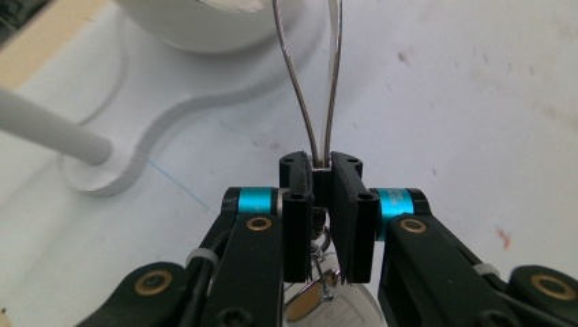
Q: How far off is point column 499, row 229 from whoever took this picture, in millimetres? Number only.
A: 174
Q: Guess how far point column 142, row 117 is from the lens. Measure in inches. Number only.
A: 8.2
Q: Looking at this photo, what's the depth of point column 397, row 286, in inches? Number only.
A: 2.7
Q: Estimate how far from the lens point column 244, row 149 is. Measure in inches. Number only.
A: 8.1
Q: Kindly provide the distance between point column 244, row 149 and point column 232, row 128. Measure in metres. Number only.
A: 0.019
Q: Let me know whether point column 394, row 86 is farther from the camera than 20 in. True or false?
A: false
